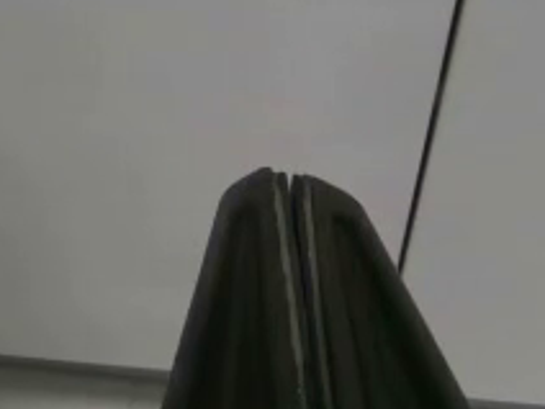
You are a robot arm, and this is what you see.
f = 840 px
[request] Compute the depth of the spot at pixel (91,68) in camera coordinates. Measure in inches. Tell me briefly.
[reply] Looks like 18.4 inches.
[request] Give me the depth of the spot at pixel (50,168). Measure in inches. Tell me briefly.
[reply] 21.1 inches, roughly.
[request] For this image, is the spot at pixel (466,196) less than 30 inches away from the camera?
[reply] yes
[request] Can you tell how far the spot at pixel (188,230) is from the camera (inches)? Tell me briefly.
[reply] It's about 22.6 inches away.
[request] Which is nearer to us in this shot, the spot at pixel (520,63) or the spot at pixel (533,273)? Tell me briefly.
[reply] The spot at pixel (520,63), it seems.
[request] Estimate depth: the spot at pixel (278,96). Measure in inches. Tell me briefly.
[reply] About 18.7 inches from the camera.
[request] What is the direct line distance between the spot at pixel (91,68) and the spot at pixel (466,196) (inches)? Tell me briefly.
[reply] I'd say 9.4 inches.
